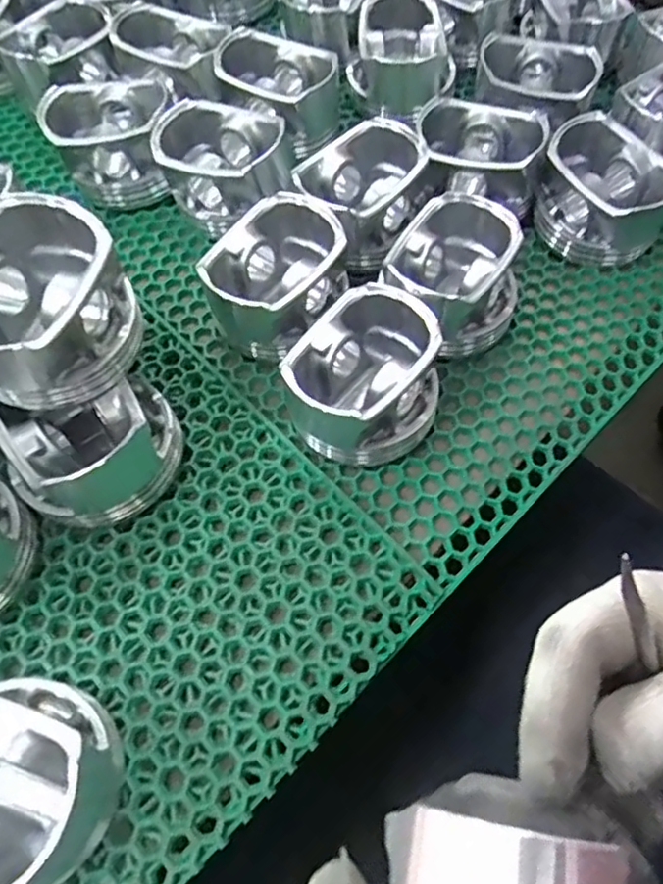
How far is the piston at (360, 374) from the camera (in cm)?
30.9
